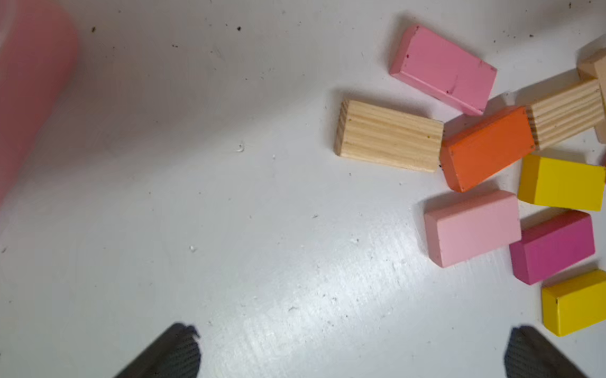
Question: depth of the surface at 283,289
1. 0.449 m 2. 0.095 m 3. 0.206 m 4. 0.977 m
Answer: 3. 0.206 m

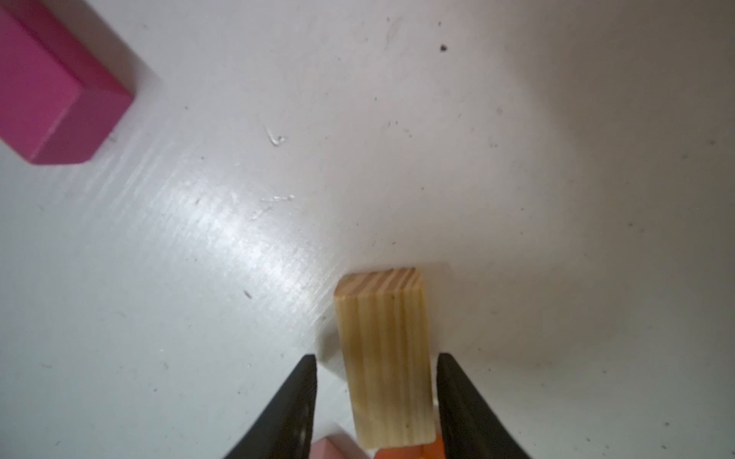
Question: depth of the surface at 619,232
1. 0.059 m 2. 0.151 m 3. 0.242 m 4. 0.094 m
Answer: 4. 0.094 m

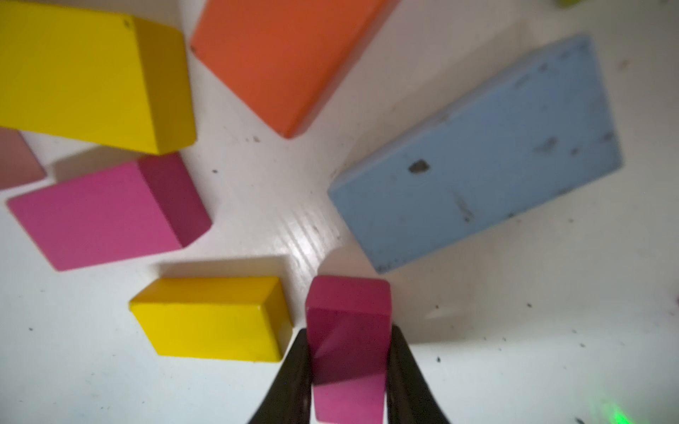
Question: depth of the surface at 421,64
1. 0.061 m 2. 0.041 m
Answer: 1. 0.061 m

